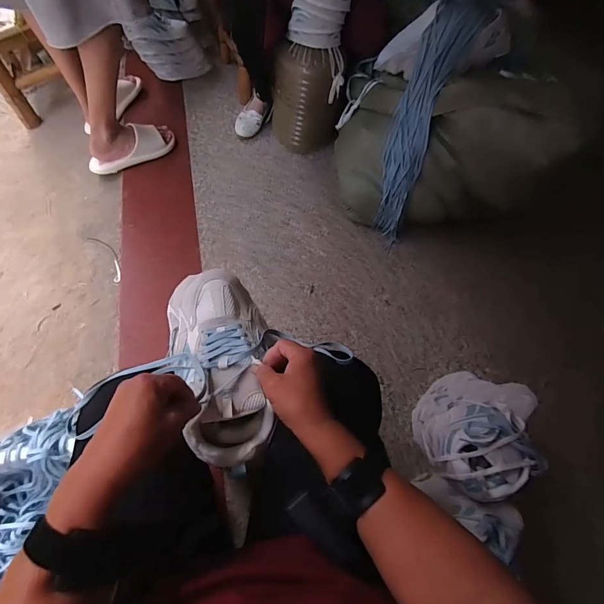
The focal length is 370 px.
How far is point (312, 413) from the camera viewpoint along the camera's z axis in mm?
367

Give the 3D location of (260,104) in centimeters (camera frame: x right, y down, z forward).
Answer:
(-14.6, -68.3, 124.9)

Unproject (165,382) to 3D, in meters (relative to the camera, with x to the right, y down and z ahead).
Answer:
(-0.131, 0.077, 0.355)

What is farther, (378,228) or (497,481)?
(378,228)

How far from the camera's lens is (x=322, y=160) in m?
1.221

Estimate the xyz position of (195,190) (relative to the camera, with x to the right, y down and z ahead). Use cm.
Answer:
(-33.2, -34.6, 112.7)

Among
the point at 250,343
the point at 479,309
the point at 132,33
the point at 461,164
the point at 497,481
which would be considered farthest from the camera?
the point at 132,33

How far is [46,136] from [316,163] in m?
0.916

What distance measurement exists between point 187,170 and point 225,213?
20.5 cm

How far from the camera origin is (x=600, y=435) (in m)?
1.136

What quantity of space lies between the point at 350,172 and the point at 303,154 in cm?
22.4

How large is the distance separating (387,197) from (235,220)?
44.6 centimetres

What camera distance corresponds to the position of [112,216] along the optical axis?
1.053 meters

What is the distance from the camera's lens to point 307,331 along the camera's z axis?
0.959 meters

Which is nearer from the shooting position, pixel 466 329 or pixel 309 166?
pixel 466 329

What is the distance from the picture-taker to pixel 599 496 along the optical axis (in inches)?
44.08

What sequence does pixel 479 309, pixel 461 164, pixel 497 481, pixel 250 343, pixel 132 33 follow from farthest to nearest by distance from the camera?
pixel 132 33 > pixel 479 309 > pixel 461 164 > pixel 497 481 > pixel 250 343

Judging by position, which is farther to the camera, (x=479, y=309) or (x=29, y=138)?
(x=29, y=138)

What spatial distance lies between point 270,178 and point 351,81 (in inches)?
15.18

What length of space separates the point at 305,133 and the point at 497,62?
55.5 centimetres

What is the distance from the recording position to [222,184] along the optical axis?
1.153 metres

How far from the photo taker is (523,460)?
0.623 meters

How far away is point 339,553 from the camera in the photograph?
346 millimetres
